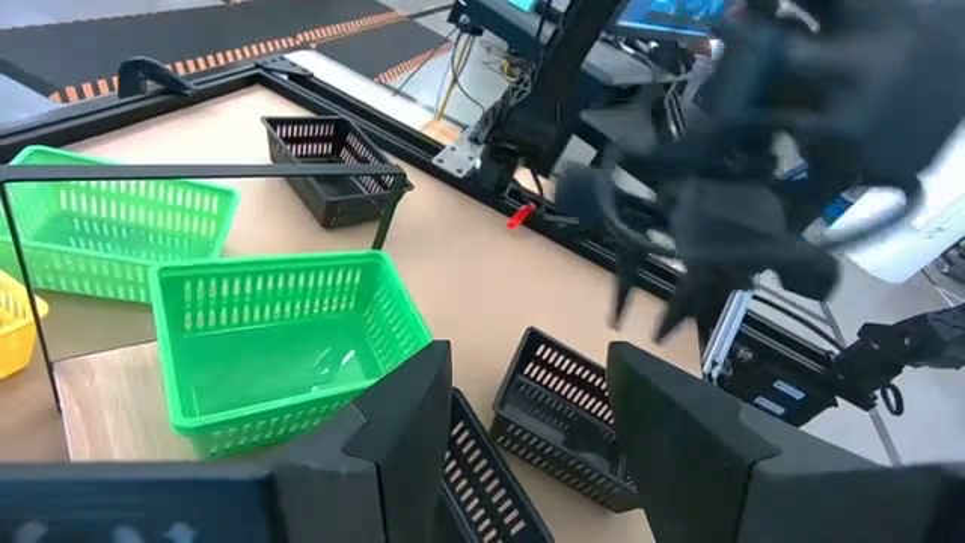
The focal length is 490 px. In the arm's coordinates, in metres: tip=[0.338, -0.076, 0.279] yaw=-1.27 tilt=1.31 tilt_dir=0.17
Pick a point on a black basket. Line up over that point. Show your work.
Black basket: pixel (540, 415)
Where the gripper would land: below the picture
Gap right in the picture: about 0.168 m
Gap up in the picture: about 0.214 m
Picture right, in the arm's axes = (cos(yaw), sin(yaw)) = (cos(-1.27), sin(-1.27)) = (0.296, -0.955)
Picture up, in the arm's axes = (-sin(yaw), cos(yaw)) = (0.955, 0.296)
Move = gap right * picture right + gap up * picture up = 0.168 * (0.296, -0.955) + 0.214 * (0.955, 0.296) = (0.254, -0.097) m
Goal = tip + move = (0.338, -0.076) + (0.254, -0.097) = (0.592, -0.173) m
Distance to move = sqrt(0.254^2 + (-0.097)^2) = 0.272 m
Lined up already (within 0.02 m)? 0.272 >= 0.02, so no
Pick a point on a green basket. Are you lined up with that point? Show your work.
Green basket: pixel (287, 329)
Where the gripper would land: below the picture
Gap right in the picture: about -0.070 m
Gap up in the picture: about 0.200 m
Picture right, in the arm's axes = (cos(yaw), sin(yaw)) = (cos(-1.27), sin(-1.27)) = (0.296, -0.955)
Picture up, in the arm's axes = (-sin(yaw), cos(yaw)) = (0.955, 0.296)
Move = gap right * picture right + gap up * picture up = -0.070 * (0.296, -0.955) + 0.200 * (0.955, 0.296) = (0.170, 0.126) m
Goal = tip + move = (0.338, -0.076) + (0.170, 0.126) = (0.508, 0.050) m
Distance to move = sqrt(0.170^2 + 0.126^2) = 0.212 m
Lined up (within 0.02 m)? 0.212 >= 0.02, so no
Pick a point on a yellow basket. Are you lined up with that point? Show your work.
Yellow basket: pixel (18, 331)
Where the gripper would land: below the picture
Gap right in the picture: about -0.209 m
Gap up in the picture: about 0.136 m
Picture right, in the arm's axes = (cos(yaw), sin(yaw)) = (cos(-1.27), sin(-1.27)) = (0.296, -0.955)
Picture up, in the arm's axes = (-sin(yaw), cos(yaw)) = (0.955, 0.296)
Move = gap right * picture right + gap up * picture up = -0.209 * (0.296, -0.955) + 0.136 * (0.955, 0.296) = (0.068, 0.240) m
Goal = tip + move = (0.338, -0.076) + (0.068, 0.240) = (0.406, 0.164) m
Distance to move = sqrt(0.068^2 + 0.240^2) = 0.249 m
Lined up (within 0.02 m)? 0.249 >= 0.02, so no
